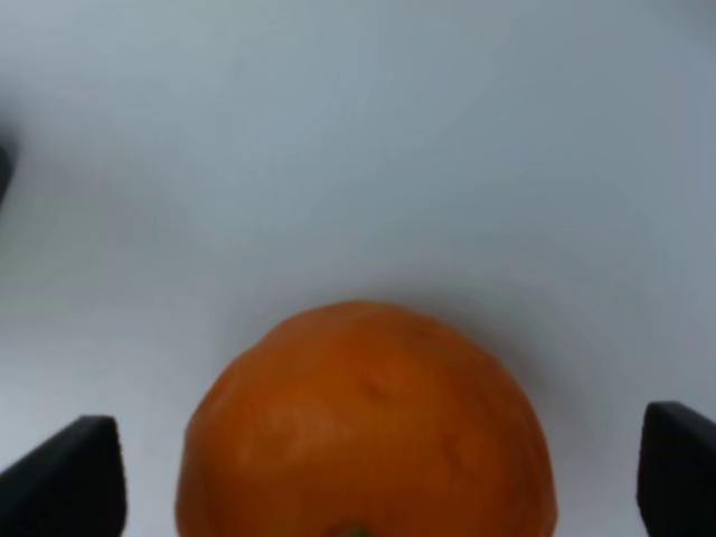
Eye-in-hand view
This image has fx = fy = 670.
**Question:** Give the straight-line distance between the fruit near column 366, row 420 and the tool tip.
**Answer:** Roughly 1.0 centimetres.

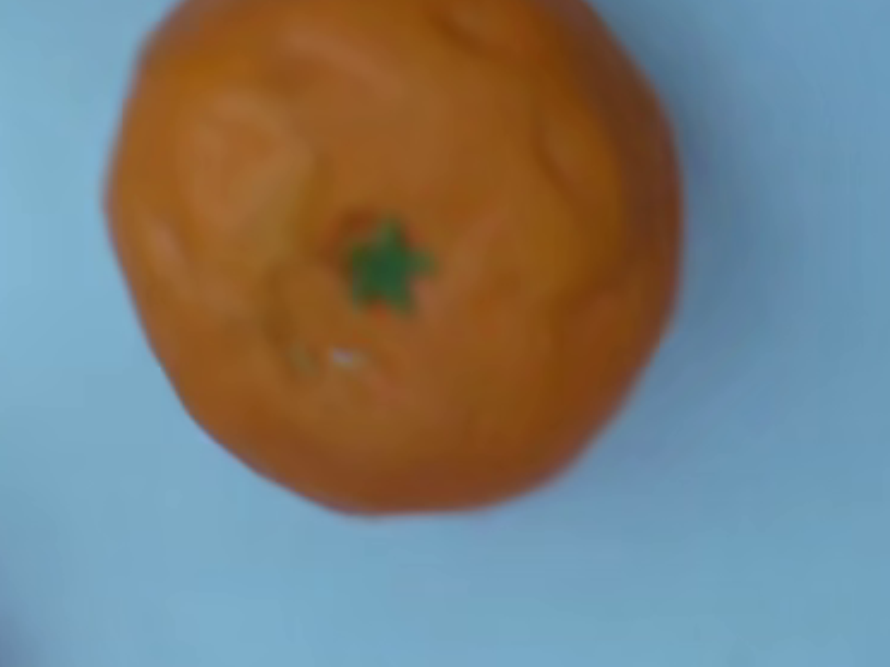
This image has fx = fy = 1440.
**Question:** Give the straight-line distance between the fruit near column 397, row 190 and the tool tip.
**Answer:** Roughly 5.3 centimetres.

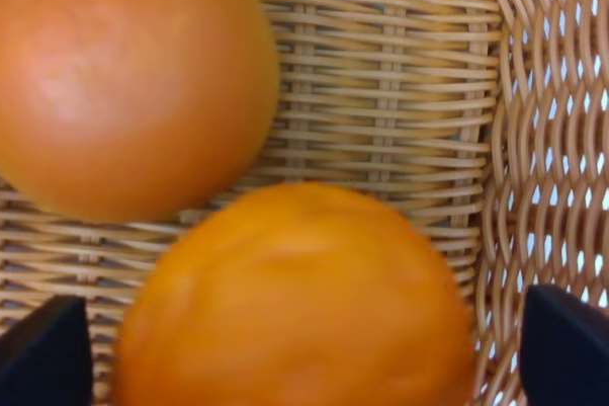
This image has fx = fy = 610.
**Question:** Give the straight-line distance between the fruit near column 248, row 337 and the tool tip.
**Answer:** Roughly 1.5 centimetres.

